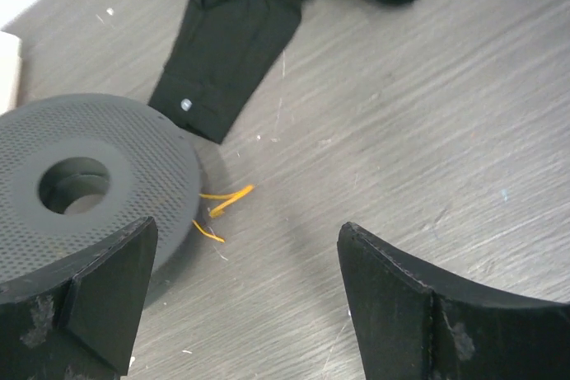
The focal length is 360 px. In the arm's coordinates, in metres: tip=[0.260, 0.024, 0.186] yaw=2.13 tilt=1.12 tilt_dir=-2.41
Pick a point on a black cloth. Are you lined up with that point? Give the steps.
Black cloth: pixel (240, 21)
Going straight down, the gripper lands at: (317, 248)
Error right in the picture ≈ -0.071 m
Error up in the picture ≈ 0.243 m
Picture right, in the arm's axes = (cos(yaw), sin(yaw)) = (cos(2.13), sin(2.13)) = (-0.531, 0.848)
Picture up, in the arm's axes = (-sin(yaw), cos(yaw)) = (-0.848, -0.531)
Move = error right * picture right + error up * picture up = -0.071 * (-0.531, 0.848) + 0.243 * (-0.848, -0.531) = (-0.168, -0.189) m
Goal = tip + move = (0.260, 0.024) + (-0.168, -0.189) = (0.092, -0.165) m
Distance to move = sqrt((-0.168)^2 + (-0.189)^2) = 0.253 m
Lined up (within 0.02 m)? 0.253 >= 0.02, so no
